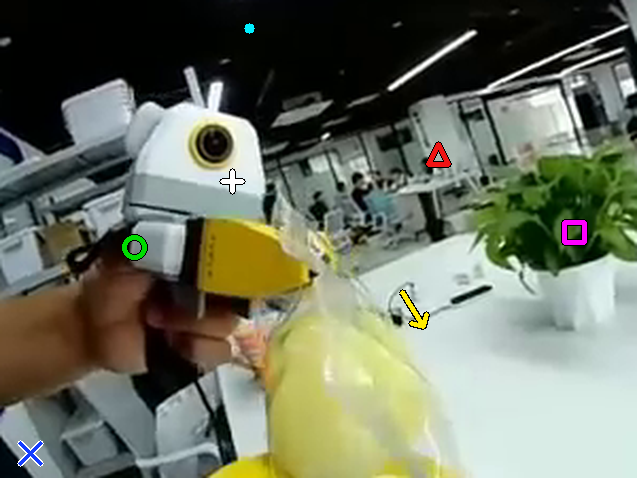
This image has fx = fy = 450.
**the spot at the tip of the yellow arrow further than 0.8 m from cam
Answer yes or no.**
yes

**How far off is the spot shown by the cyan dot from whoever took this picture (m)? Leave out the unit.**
3.78

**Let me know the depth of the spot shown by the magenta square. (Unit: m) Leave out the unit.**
0.61

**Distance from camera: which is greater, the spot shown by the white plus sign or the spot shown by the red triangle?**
spot shown by the red triangle

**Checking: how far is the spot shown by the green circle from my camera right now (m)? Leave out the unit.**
0.18

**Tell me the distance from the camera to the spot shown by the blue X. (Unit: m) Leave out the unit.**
1.87

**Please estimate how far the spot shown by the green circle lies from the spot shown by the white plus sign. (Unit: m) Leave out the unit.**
0.08

